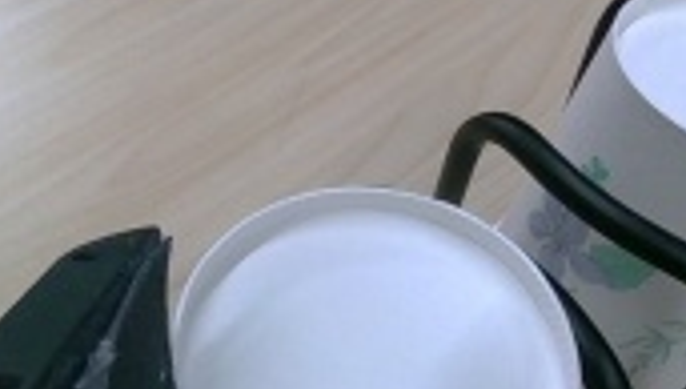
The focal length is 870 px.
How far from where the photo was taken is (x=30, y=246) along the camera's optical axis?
292mm

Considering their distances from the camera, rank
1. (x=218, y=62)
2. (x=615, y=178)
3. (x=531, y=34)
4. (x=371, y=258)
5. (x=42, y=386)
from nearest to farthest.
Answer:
(x=42, y=386), (x=371, y=258), (x=615, y=178), (x=218, y=62), (x=531, y=34)

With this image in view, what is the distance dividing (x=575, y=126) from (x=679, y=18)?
0.032 metres

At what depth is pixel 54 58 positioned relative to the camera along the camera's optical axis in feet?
1.158

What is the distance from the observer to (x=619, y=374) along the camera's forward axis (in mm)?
136

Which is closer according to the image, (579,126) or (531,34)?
(579,126)

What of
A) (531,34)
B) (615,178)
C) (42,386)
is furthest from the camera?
(531,34)

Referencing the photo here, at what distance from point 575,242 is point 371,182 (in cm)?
15.1

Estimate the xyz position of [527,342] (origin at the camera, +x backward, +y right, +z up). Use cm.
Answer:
(-12.0, 2.6, -2.1)

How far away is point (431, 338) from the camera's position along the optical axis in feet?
0.398

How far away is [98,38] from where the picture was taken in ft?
1.191

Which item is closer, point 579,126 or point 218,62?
point 579,126

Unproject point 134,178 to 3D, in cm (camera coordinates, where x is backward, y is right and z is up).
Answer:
(-31.6, -7.5, 0.6)

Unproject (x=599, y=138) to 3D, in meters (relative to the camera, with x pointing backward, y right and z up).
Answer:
(-0.170, 0.050, 0.011)

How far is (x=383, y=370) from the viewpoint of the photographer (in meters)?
0.118

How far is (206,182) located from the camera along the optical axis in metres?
0.318

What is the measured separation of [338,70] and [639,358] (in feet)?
0.693

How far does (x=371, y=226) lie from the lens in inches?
5.20

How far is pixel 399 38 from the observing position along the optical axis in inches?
15.15

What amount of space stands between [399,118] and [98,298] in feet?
0.906

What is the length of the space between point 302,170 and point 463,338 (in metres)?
0.209

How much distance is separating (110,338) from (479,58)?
32.2 cm
